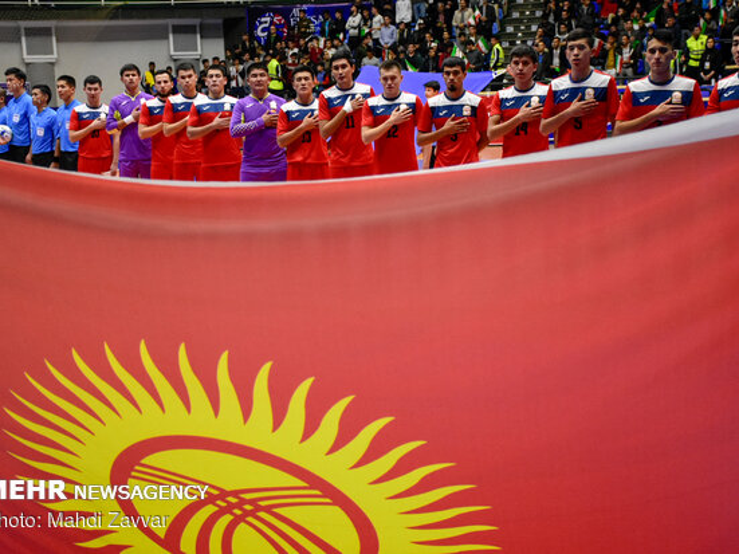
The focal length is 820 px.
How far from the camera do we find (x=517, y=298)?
2032 millimetres

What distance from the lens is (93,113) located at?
918 centimetres

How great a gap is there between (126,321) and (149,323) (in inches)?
2.7

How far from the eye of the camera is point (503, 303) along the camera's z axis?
204 cm

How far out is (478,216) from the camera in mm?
2020

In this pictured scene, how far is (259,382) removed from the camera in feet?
7.16

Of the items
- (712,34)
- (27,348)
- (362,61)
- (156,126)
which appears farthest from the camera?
(362,61)

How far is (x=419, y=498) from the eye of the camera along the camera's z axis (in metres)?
2.16

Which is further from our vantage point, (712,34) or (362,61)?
(362,61)

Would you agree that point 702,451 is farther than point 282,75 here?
No

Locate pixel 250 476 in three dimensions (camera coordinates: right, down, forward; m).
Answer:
(-0.33, 0.55, 2.24)

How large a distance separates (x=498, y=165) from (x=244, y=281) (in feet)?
2.37

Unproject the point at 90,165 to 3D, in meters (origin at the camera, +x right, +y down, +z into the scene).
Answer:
(-3.16, -1.26, 9.26)

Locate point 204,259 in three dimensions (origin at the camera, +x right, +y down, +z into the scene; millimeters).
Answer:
(-440, -47, 2176)

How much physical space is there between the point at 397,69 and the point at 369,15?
1964cm

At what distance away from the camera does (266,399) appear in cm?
218

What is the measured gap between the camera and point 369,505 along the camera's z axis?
2.18 metres

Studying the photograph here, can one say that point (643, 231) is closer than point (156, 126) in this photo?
Yes

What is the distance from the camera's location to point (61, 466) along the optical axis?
2.39 meters

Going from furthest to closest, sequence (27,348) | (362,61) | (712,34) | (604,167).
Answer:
(362,61)
(712,34)
(27,348)
(604,167)

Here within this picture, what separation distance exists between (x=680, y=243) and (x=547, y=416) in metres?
0.54

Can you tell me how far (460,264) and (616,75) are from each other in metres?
16.2

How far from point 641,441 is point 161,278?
133 cm
